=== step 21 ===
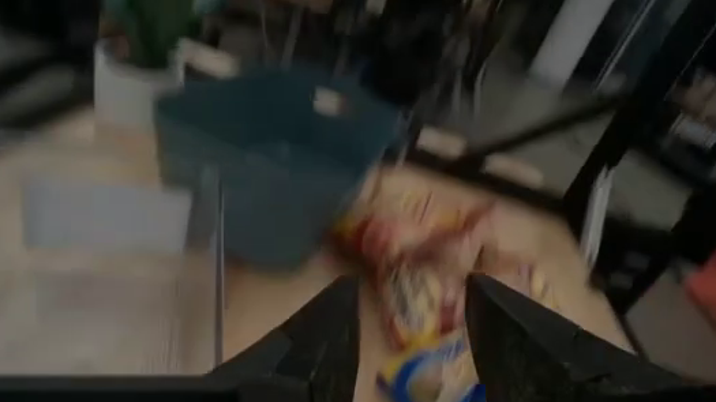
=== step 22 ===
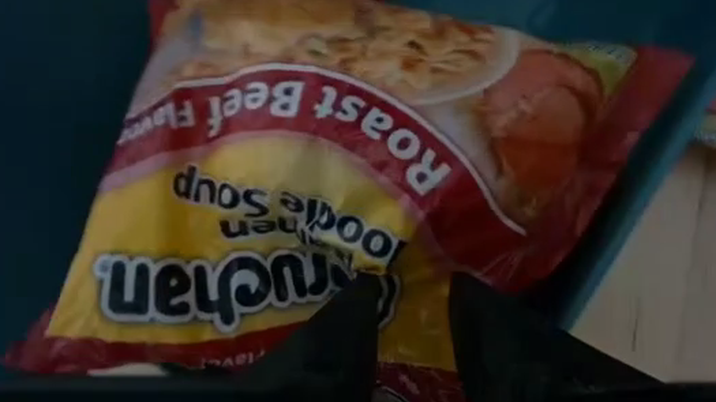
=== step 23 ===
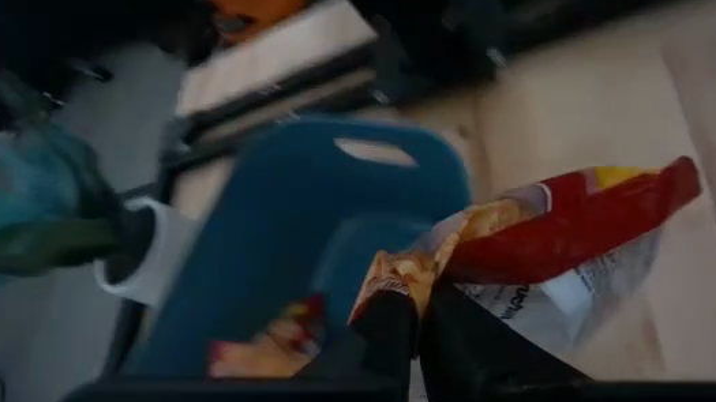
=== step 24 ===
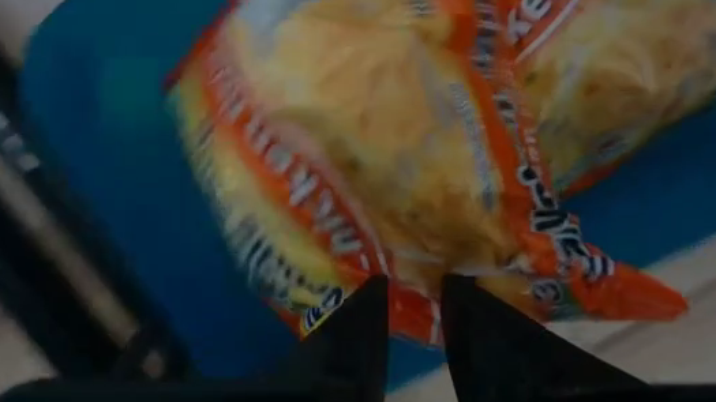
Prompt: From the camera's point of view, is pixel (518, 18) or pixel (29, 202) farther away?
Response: pixel (29, 202)

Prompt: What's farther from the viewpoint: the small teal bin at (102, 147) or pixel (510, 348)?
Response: the small teal bin at (102, 147)

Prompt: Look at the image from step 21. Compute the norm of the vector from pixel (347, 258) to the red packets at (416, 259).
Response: roughly 3.6 inches

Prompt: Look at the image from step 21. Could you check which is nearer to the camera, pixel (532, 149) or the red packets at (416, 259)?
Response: the red packets at (416, 259)

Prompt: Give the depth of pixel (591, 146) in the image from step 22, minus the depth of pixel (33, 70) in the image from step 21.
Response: -85.3 inches

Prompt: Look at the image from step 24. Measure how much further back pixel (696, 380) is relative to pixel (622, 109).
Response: roughly 1.9 inches

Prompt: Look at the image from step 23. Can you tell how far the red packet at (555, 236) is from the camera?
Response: roughly 4.2 inches

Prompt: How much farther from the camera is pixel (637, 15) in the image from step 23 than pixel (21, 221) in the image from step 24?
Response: 3.8 inches

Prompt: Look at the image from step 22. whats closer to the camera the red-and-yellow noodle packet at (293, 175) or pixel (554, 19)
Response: the red-and-yellow noodle packet at (293, 175)

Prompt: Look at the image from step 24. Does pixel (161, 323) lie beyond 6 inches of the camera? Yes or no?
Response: yes

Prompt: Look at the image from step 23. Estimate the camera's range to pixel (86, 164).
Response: roughly 13.6 inches

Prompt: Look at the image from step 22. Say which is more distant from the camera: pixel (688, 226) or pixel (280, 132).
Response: pixel (688, 226)

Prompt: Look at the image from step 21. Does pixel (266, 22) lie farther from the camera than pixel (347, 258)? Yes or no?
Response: yes

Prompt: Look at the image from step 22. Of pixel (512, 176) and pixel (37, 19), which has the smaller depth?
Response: pixel (512, 176)

